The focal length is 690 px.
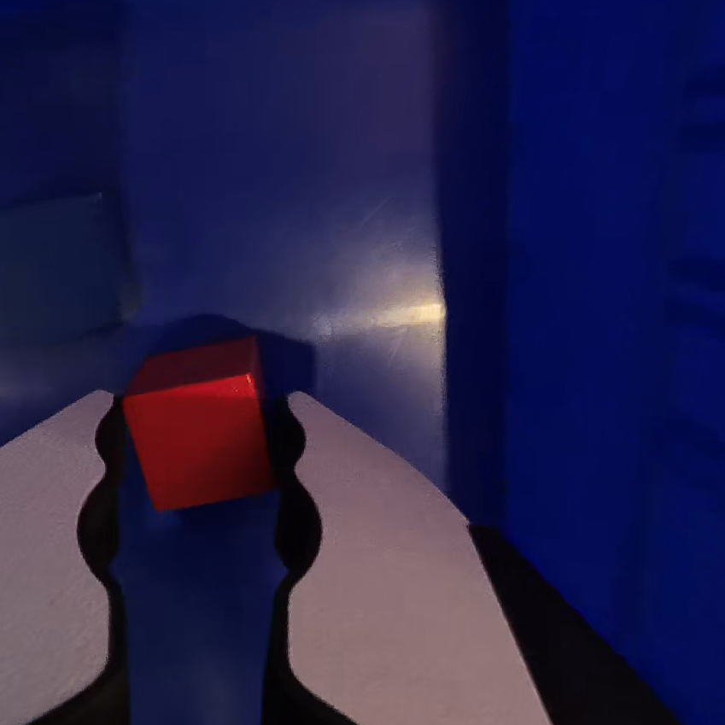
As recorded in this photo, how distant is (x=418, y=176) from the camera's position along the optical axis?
0.157m

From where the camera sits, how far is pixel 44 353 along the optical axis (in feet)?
0.494

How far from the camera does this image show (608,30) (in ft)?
0.408

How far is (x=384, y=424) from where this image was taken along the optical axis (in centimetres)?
16.9

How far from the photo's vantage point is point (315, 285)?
0.520 ft

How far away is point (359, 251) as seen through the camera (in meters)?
0.158

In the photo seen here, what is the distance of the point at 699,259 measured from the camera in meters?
0.110
